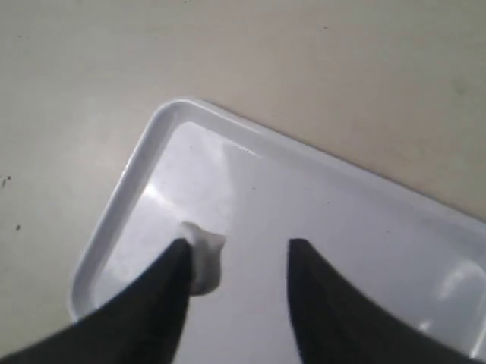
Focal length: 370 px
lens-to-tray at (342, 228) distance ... 22.4 cm.
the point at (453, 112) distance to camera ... 21.4 cm.
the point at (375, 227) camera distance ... 21.6 cm.
